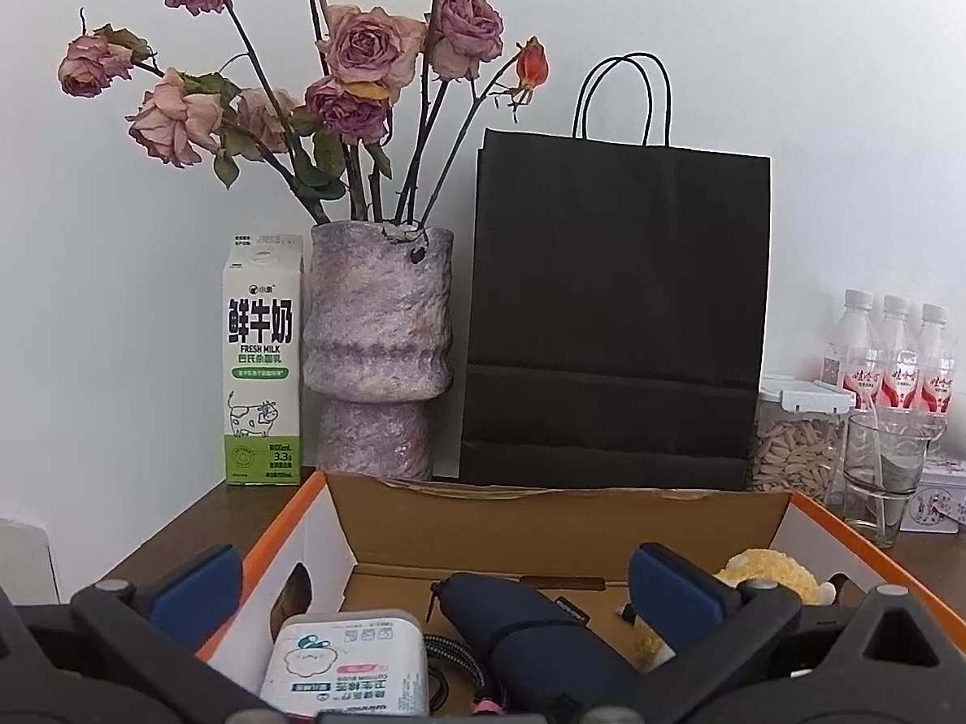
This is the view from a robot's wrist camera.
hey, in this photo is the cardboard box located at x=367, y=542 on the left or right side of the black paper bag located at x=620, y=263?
left
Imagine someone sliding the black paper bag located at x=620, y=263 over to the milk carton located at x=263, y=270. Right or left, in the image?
left
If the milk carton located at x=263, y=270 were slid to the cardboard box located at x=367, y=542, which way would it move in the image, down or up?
down
